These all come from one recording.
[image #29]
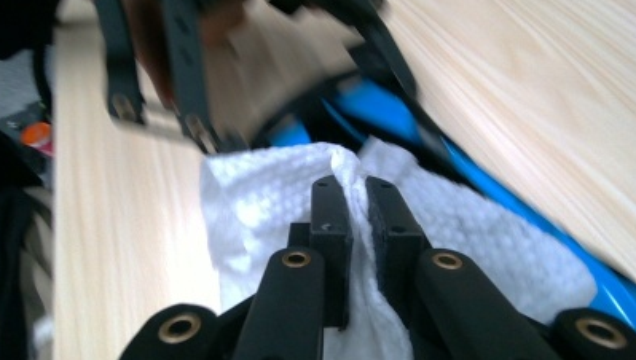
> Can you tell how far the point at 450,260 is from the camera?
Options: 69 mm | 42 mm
69 mm
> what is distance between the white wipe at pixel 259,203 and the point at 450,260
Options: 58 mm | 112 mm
58 mm
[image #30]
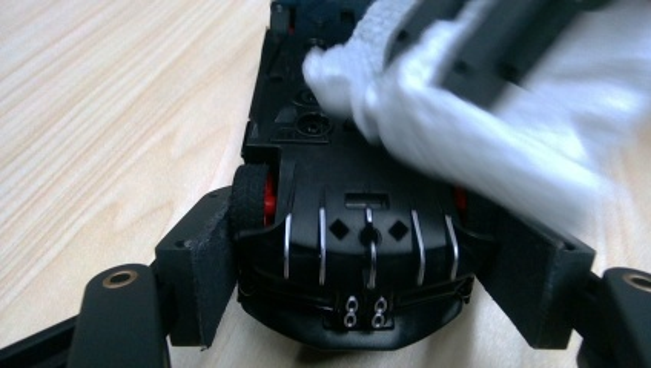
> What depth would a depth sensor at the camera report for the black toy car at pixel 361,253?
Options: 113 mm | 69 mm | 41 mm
69 mm
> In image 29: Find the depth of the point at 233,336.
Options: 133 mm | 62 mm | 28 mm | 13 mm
62 mm
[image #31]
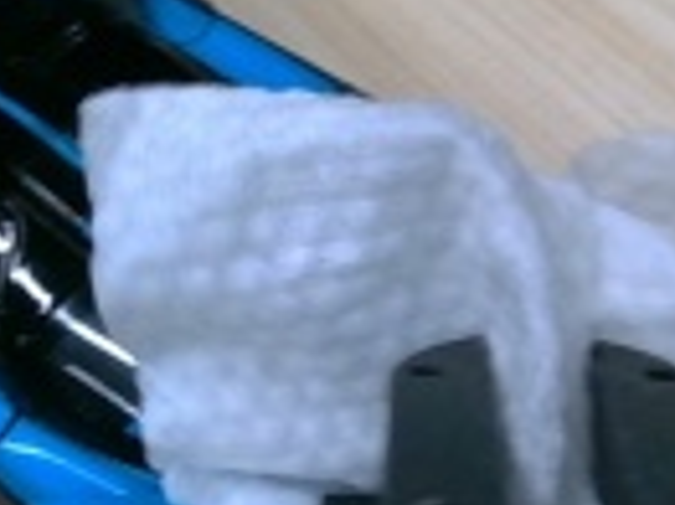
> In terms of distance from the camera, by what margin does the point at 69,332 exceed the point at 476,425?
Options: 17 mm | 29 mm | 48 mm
48 mm
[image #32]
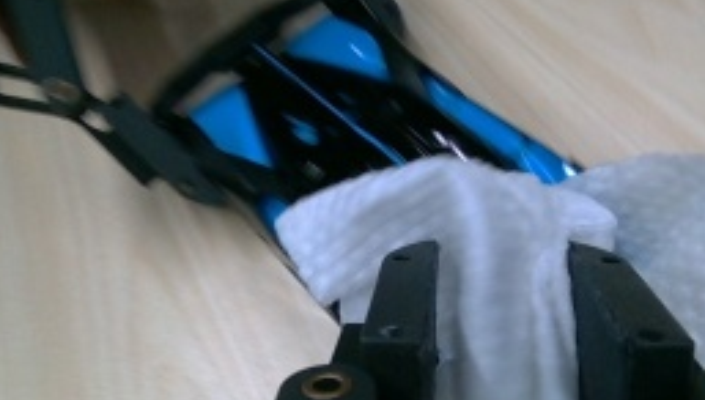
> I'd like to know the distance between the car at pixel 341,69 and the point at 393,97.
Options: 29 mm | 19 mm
19 mm
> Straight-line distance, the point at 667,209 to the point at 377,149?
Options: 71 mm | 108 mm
71 mm
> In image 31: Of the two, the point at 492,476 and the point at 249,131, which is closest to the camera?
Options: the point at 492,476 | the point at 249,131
the point at 492,476
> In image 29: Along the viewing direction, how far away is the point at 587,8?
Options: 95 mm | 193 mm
193 mm
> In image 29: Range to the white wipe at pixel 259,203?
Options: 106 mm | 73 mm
106 mm
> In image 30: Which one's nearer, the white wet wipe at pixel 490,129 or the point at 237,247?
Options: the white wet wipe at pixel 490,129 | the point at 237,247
the white wet wipe at pixel 490,129
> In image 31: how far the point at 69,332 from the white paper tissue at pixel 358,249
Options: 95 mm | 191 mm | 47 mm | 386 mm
47 mm
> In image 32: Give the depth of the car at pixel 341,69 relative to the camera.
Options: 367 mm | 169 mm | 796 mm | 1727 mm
169 mm
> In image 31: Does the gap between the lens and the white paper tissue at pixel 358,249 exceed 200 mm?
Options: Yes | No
No
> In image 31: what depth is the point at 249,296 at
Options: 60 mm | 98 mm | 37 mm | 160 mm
98 mm
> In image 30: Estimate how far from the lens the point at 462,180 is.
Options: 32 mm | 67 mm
67 mm
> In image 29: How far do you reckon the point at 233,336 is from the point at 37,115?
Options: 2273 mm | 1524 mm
1524 mm
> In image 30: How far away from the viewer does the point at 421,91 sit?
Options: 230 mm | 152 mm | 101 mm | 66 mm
66 mm
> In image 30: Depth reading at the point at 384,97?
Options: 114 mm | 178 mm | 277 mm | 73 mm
73 mm
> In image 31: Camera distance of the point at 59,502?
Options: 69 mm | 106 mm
106 mm
